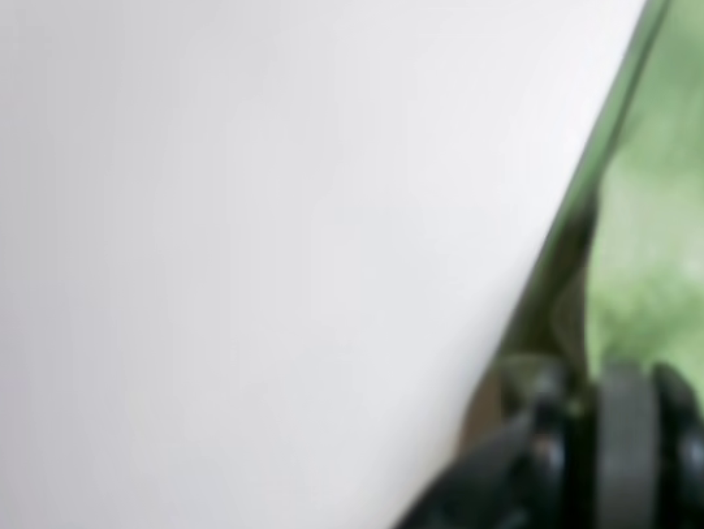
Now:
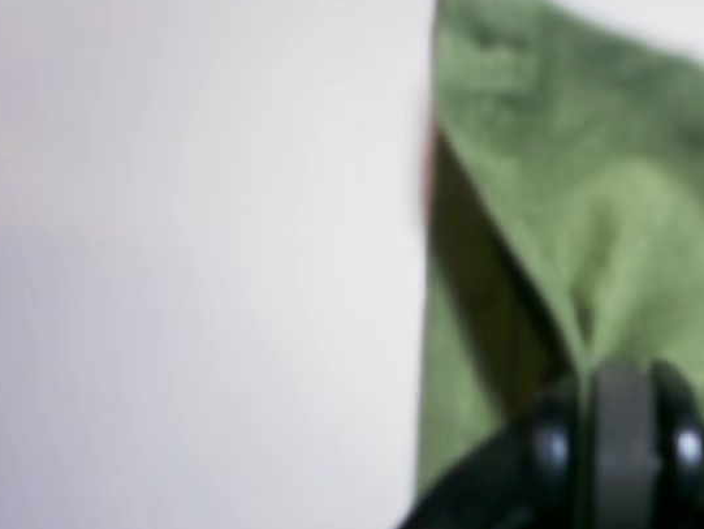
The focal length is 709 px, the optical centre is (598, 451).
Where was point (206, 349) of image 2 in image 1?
out of view
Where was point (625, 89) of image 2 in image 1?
out of view
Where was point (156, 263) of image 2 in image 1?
out of view
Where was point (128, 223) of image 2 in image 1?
out of view
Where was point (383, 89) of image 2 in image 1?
out of view
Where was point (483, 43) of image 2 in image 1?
out of view
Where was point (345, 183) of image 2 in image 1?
out of view
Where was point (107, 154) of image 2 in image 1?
out of view
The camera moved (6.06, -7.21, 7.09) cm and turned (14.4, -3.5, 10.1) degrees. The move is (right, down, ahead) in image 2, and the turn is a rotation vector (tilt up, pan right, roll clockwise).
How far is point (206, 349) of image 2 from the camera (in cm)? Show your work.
Same point in image 1: out of view, so can't triangulate
Estimated depth ≈ 13.5 cm
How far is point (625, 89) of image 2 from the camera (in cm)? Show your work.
Same point in image 1: out of view, so can't triangulate
Estimated depth ≈ 14.0 cm
